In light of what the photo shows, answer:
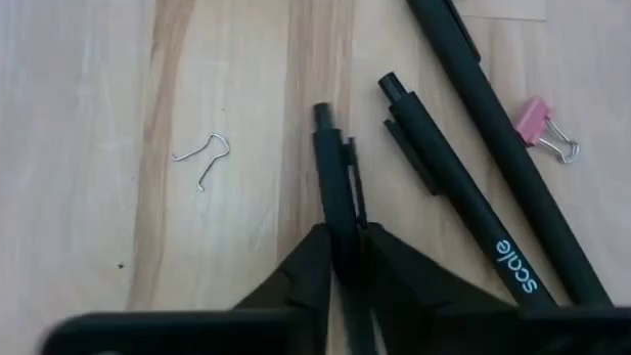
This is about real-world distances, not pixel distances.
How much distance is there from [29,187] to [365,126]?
0.087 m

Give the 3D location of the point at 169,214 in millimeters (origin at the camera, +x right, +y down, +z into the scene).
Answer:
(-38, 10, 85)

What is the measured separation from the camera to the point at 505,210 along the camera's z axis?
91 millimetres

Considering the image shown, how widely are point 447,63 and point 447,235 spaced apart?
45 mm

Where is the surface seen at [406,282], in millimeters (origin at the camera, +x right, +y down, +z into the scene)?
(18, 21, 67)

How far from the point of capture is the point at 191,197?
3.35 inches

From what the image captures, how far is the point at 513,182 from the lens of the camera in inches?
3.38

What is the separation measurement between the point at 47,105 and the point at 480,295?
0.358 ft

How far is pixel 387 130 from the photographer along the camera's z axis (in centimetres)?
8.8

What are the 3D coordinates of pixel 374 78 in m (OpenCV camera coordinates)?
(0.016, -0.026, 0.087)

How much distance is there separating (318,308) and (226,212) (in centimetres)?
3.5

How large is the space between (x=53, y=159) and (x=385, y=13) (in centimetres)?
9.3

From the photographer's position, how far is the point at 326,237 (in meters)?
0.090

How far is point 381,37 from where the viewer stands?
87mm

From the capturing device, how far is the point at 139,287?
86 mm

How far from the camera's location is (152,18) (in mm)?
84

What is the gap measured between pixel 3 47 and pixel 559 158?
148 millimetres

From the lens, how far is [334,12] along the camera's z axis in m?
0.085
